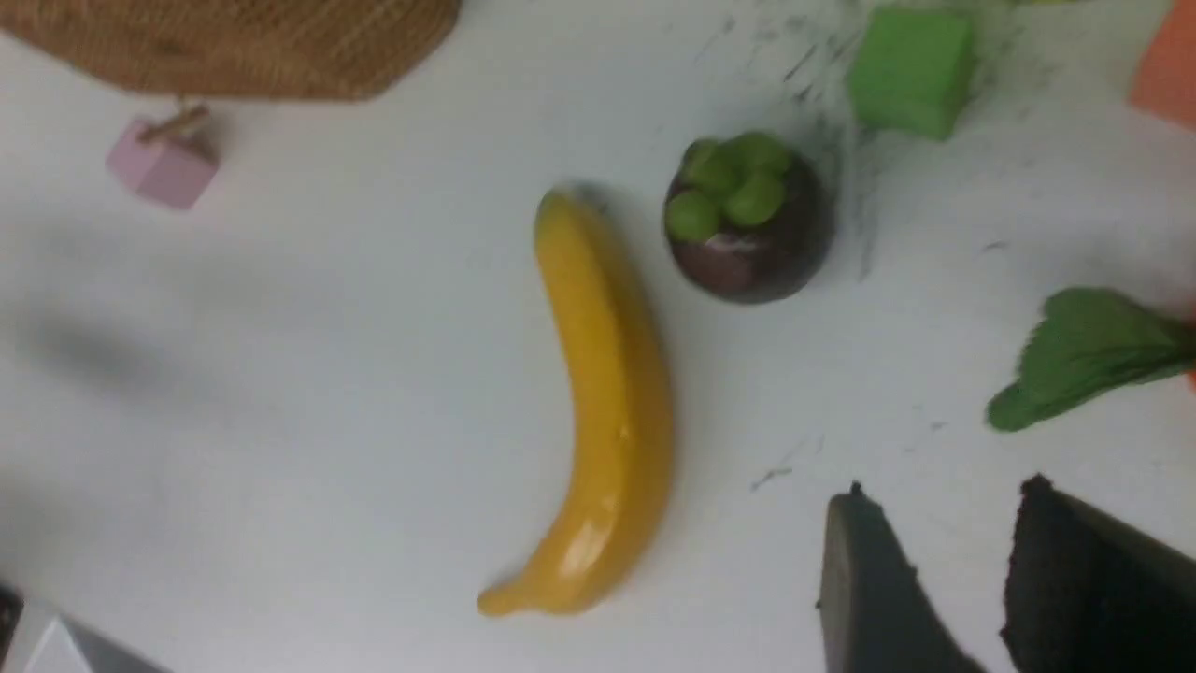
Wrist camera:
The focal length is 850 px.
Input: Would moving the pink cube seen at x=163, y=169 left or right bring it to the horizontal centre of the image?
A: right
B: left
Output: A
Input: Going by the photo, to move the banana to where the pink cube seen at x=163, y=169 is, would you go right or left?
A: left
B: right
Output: A
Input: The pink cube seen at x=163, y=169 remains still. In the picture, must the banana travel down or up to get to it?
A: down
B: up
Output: B
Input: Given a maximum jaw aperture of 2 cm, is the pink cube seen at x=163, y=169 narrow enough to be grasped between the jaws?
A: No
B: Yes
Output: A
